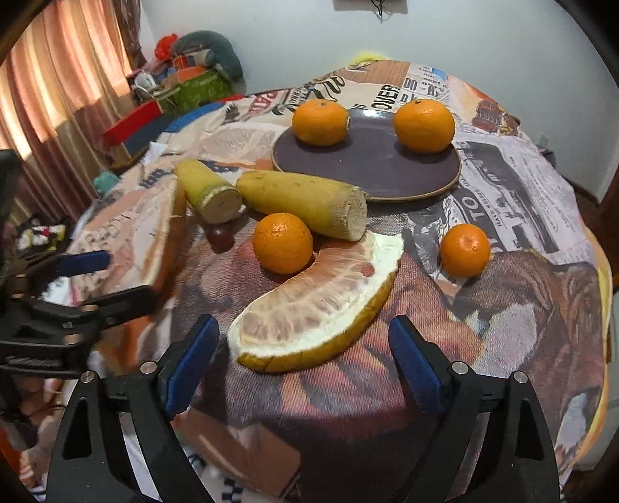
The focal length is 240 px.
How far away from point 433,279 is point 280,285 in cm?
9.4

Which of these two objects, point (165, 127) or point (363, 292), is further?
point (165, 127)

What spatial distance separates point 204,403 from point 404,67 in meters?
0.735

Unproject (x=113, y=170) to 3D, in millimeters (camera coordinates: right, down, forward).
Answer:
(-928, -426, 845)

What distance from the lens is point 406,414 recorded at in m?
0.083

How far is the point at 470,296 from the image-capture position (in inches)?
4.68

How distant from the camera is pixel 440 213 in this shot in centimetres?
16.0

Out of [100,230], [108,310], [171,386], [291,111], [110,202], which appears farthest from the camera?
[291,111]

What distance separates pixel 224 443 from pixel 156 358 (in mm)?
69

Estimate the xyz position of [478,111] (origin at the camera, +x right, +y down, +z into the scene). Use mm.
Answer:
(367, -303, 326)

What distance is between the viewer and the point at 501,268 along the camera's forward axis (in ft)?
0.408

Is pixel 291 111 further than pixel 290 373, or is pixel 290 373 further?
pixel 291 111

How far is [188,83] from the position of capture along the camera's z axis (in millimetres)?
1062

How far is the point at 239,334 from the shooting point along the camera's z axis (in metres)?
0.108

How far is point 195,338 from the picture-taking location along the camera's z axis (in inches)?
3.42

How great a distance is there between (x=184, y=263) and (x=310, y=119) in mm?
182

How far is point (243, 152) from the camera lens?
0.255 meters

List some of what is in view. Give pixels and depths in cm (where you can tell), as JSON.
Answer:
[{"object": "dark plate", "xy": [371, 170], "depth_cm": 20.7}, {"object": "newspaper-print cloth", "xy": [502, 185], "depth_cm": 17.4}, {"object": "small orange", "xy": [464, 249], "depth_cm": 11.6}, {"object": "dark grape", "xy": [219, 234], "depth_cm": 16.5}, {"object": "orange curtain", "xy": [58, 77]}]
